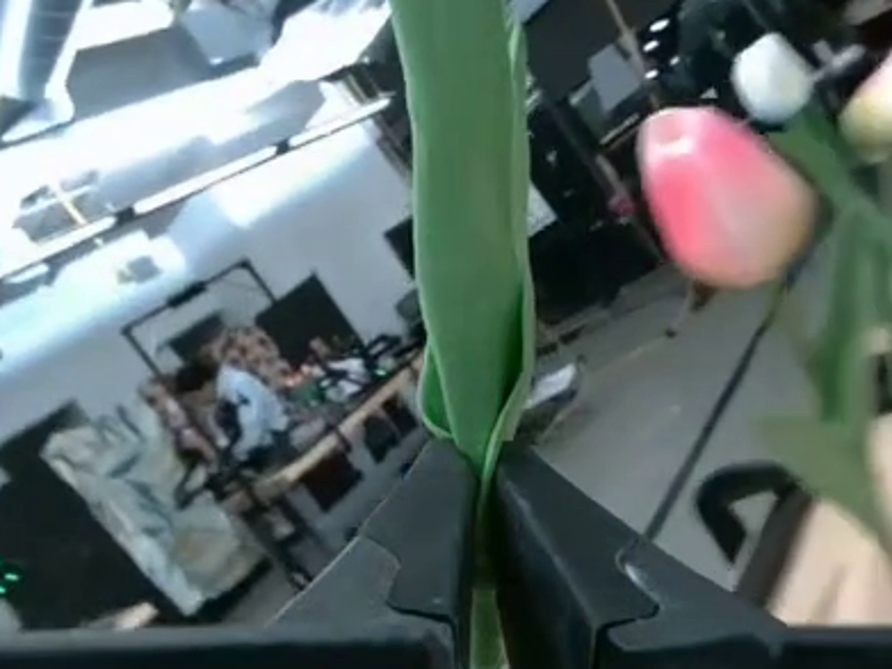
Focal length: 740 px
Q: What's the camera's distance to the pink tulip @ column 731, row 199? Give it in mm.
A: Roughly 180 mm from the viewpoint.
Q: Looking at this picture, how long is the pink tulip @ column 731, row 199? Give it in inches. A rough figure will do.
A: It measures roughly 2 in.
